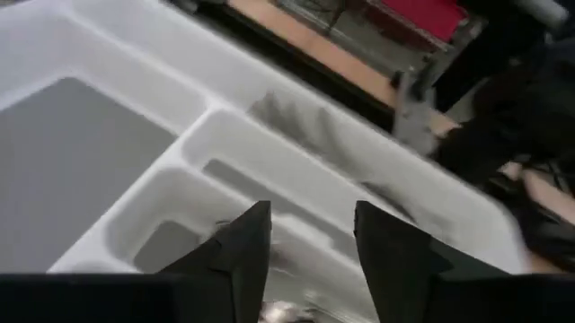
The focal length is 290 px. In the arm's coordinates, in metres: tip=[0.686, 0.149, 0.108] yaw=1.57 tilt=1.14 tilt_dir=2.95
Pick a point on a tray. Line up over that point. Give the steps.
Tray: pixel (108, 81)
Going straight down, the gripper lands at: (253, 287)
Gap right in the picture ≈ -0.122 m
Gap up in the picture ≈ 0.121 m
Picture right, in the arm's axes = (cos(yaw), sin(yaw)) = (cos(1.57), sin(1.57)) = (0.001, 1.000)
Picture up, in the arm's axes = (-sin(yaw), cos(yaw)) = (-1.000, 0.001)
Move = gap right × picture right + gap up × picture up = -0.122 × (0.001, 1.000) + 0.121 × (-1.000, 0.001) = (-0.121, -0.122) m
Target = tip + move = (0.686, 0.149) + (-0.121, -0.122) = (0.565, 0.027) m
Distance to move = √((-0.121)² + (-0.122)²) = 0.172 m
Lined up to begin with (within 0.02 m)? 0.172 ≥ 0.02, so no
